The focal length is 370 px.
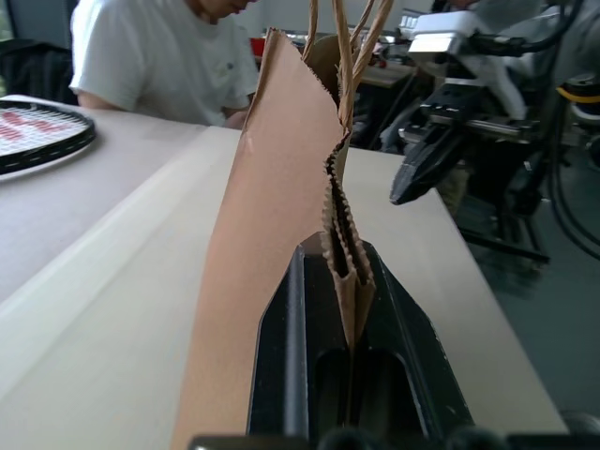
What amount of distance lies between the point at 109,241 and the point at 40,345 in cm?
12.2

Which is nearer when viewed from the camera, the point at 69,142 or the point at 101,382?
the point at 101,382

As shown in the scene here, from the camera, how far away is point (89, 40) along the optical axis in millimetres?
664

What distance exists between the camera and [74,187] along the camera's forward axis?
0.415 metres

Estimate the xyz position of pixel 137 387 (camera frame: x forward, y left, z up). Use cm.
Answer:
(21.5, 9.8, -9.7)

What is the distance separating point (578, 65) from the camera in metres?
0.292

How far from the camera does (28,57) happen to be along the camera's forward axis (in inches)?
31.29

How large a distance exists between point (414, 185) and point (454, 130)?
0.055 meters

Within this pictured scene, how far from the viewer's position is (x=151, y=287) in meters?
0.290

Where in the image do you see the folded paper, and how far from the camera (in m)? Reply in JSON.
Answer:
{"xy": [345, 254], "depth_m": 0.074}

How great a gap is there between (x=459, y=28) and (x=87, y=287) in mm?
328

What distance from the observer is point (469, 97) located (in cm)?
27.1

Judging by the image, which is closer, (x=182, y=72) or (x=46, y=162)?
(x=46, y=162)

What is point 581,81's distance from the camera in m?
0.296

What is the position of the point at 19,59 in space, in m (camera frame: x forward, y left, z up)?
(0.787, 0.617, 0.359)

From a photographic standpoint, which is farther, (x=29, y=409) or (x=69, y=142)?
(x=69, y=142)

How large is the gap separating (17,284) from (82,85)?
53.4 centimetres

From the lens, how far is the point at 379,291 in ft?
0.232
